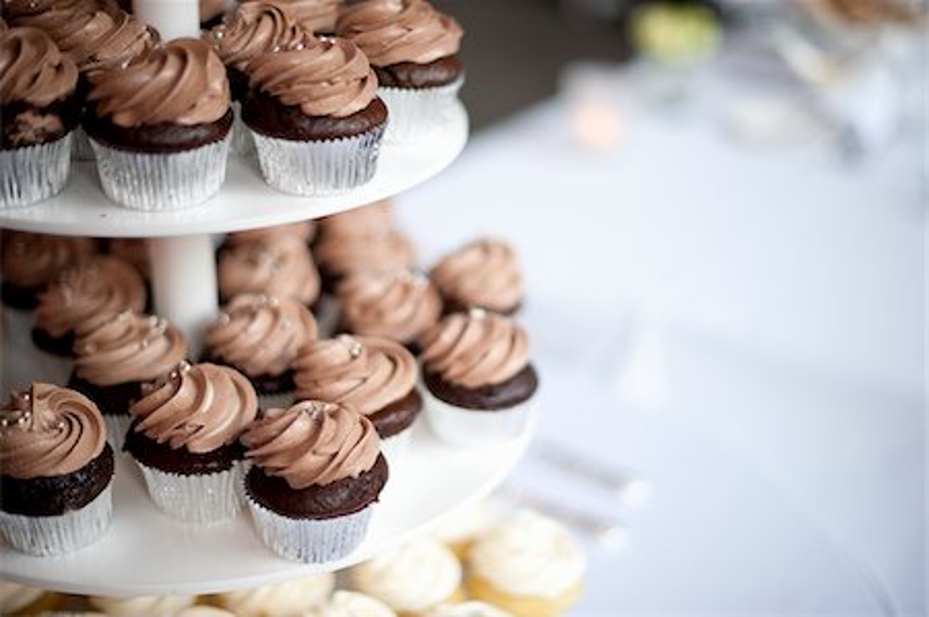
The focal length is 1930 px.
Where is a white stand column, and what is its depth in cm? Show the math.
Position in the image: (184, 283)
Edges: (178, 236), (197, 358)
Size in pixels = √((197 − 178)² + (358 − 236)²) = 123 px
True size ≈ 6.6 cm
Depth = focal length × true size / size in pixels = 1930 × 6.6 / 123 = 103.6 cm
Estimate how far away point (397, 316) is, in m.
1.124
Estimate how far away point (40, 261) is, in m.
1.141
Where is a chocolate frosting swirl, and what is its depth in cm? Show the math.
Position in the image: (164, 87)
Edges: (89, 98), (226, 79)
Size in pixels = √((226 − 89)² + (98 − 79)²) = 138 px
True size ≈ 6.5 cm
Depth = focal length × true size / size in pixels = 1930 × 6.5 / 138 = 90.9 cm
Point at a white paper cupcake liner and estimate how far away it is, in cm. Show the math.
Position in the image: (162, 176)
Edges: (100, 178), (223, 174)
Size in pixels = √((223 − 100)² + (178 − 174)²) = 123 px
True size ≈ 5.9 cm
Depth = focal length × true size / size in pixels = 1930 × 5.9 / 123 = 92.6 cm
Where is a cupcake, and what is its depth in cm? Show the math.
Position in the image: (162, 126)
Edges: (143, 209), (180, 40)
Size in pixels = √((180 − 143)² + (209 − 40)²) = 173 px
True size ≈ 8.2 cm
Depth = focal length × true size / size in pixels = 1930 × 8.2 / 173 = 91.5 cm
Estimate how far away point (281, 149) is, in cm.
94.9
